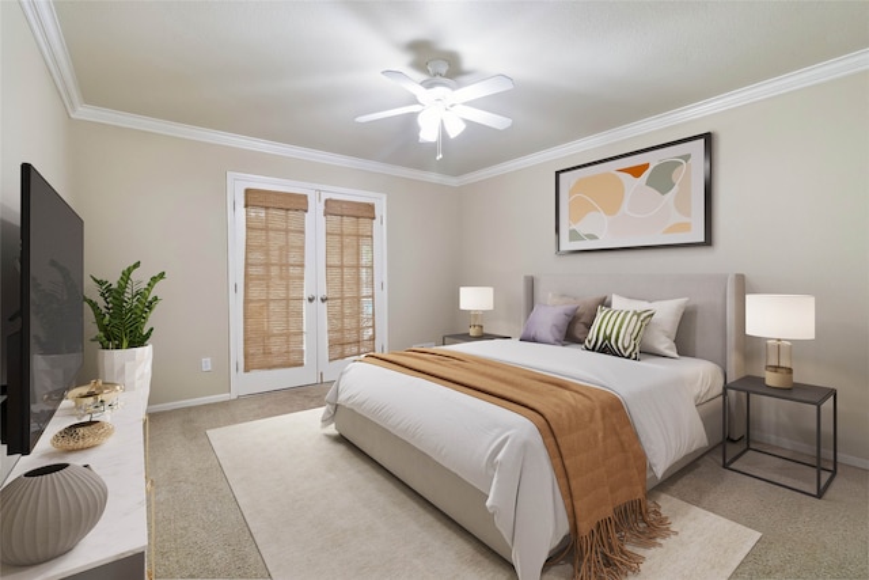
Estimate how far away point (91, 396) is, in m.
1.874
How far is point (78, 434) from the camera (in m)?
1.529
